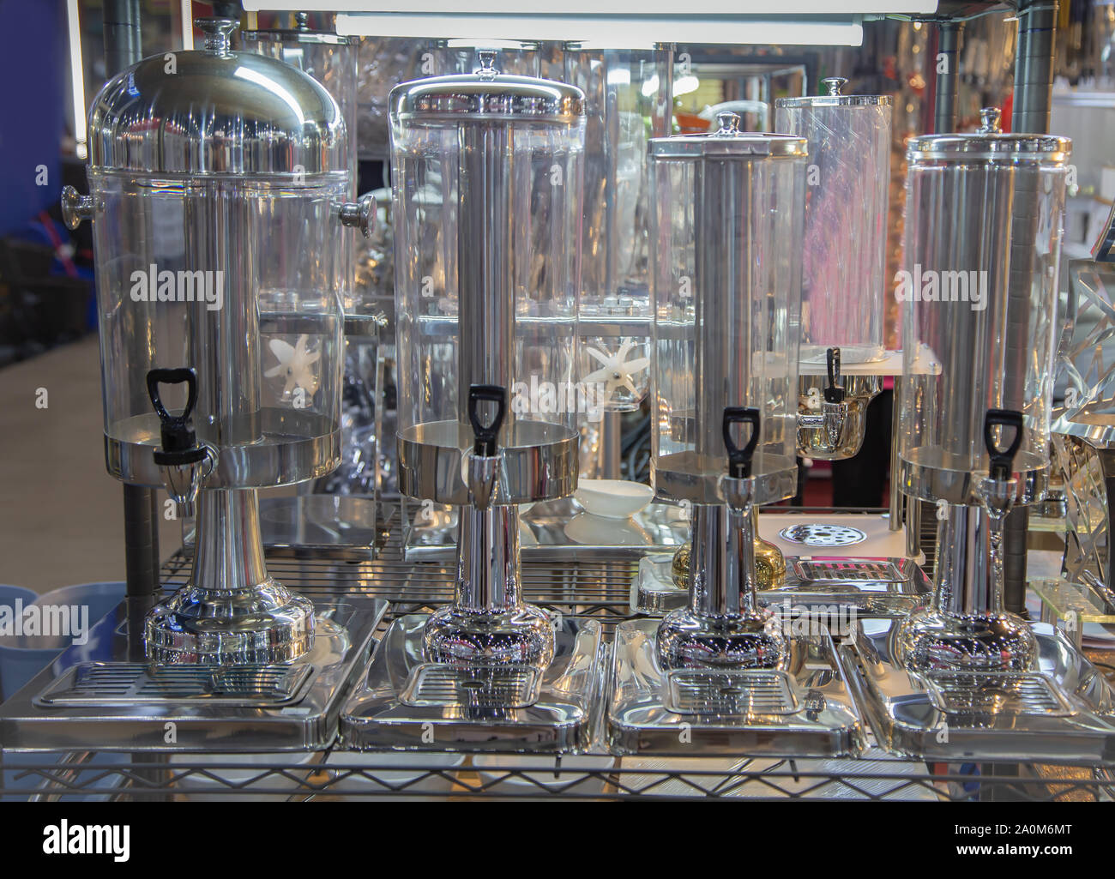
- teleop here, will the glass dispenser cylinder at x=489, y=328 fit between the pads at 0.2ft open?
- no
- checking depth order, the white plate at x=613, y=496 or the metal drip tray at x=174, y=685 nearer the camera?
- the metal drip tray
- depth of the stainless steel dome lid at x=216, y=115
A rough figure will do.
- 5ft
